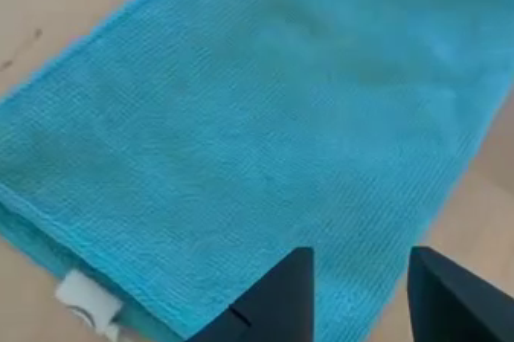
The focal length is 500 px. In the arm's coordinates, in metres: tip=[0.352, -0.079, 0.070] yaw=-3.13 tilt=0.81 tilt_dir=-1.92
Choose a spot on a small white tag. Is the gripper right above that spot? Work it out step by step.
Small white tag: pixel (87, 300)
Where the gripper would land: (269, 324)
Gap right in the picture ~ -0.061 m
Gap up in the picture ~ 0.006 m
Picture right, in the arm's axes = (cos(yaw), sin(yaw)) = (cos(-3.13), sin(-3.13)) = (-1.000, -0.012)
Picture up, in the arm's axes = (-sin(yaw), cos(yaw)) = (0.012, -1.000)
Move = gap right * picture right + gap up * picture up = -0.061 * (-1.000, -0.012) + 0.006 * (0.012, -1.000) = (0.061, -0.005) m
Target = tip + move = (0.352, -0.079) + (0.061, -0.005) = (0.413, -0.084) m
Distance to move = sqrt(0.061**2 + (-0.005)**2) = 0.061 m
Lined up (within 0.02 m)? 0.061 >= 0.02, so no
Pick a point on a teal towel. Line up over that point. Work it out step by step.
Teal towel: pixel (257, 124)
Where the gripper would land: (269, 324)
Gap right in the picture ~ -0.009 m
Gap up in the picture ~ 0.077 m
Picture right, in the arm's axes = (cos(yaw), sin(yaw)) = (cos(-3.13), sin(-3.13)) = (-1.000, -0.012)
Picture up, in the arm's axes = (-sin(yaw), cos(yaw)) = (0.012, -1.000)
Move = gap right * picture right + gap up * picture up = -0.009 * (-1.000, -0.012) + 0.077 * (0.012, -1.000) = (0.010, -0.077) m
Target = tip + move = (0.352, -0.079) + (0.010, -0.077) = (0.362, -0.156) m
Distance to move = sqrt(0.010**2 + (-0.077)**2) = 0.078 m
Lined up already (within 0.02 m)? 0.078 >= 0.02, so no
